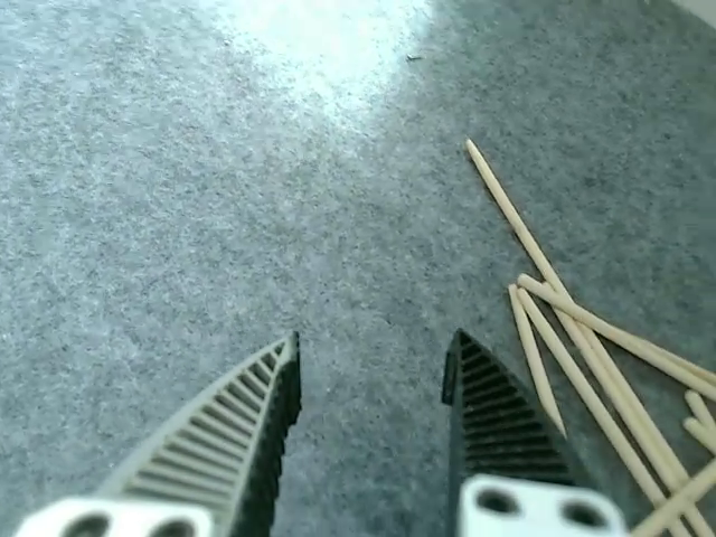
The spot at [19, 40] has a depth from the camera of 0.228 meters.
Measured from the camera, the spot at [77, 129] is 0.213 meters away.
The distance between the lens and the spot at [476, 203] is 0.220 meters.
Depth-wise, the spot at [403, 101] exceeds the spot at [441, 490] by 0.060 meters.
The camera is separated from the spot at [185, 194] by 0.205 meters.
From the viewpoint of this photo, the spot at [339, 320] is 0.193 meters away.
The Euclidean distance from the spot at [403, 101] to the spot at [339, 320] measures 0.111 meters.
